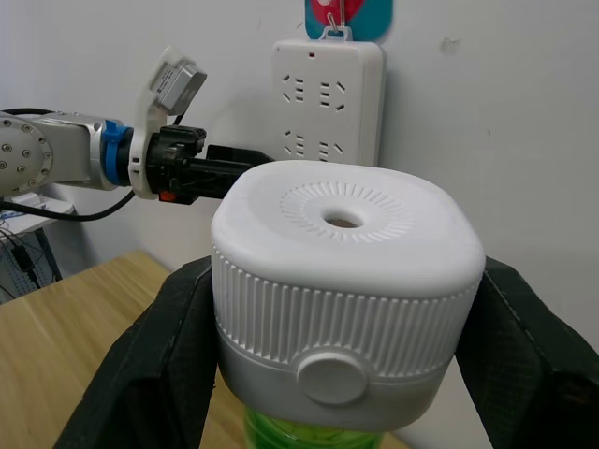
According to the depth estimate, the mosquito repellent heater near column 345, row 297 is 6 centimetres from the camera.
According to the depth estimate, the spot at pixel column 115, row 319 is 54 centimetres from the camera.
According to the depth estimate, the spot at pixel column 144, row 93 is 27 centimetres from the camera.
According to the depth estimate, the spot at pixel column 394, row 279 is 6 centimetres from the camera.
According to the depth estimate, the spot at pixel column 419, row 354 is 7 centimetres from the camera.
